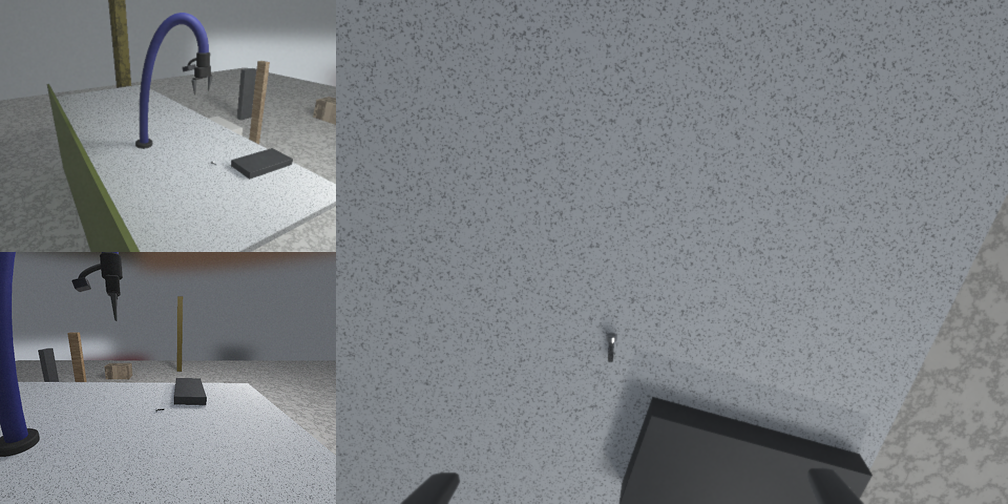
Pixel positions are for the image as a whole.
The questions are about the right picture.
> Distance from the jaw tips to the bolt at [611, 341] along the approach axis?
0.287 m
> Distance from the jaw tips to the box at [727, 461] along the approach axis?
0.266 m
> If the gripper were to line up with the bolt at [611, 341], would it shift left or right?
Left
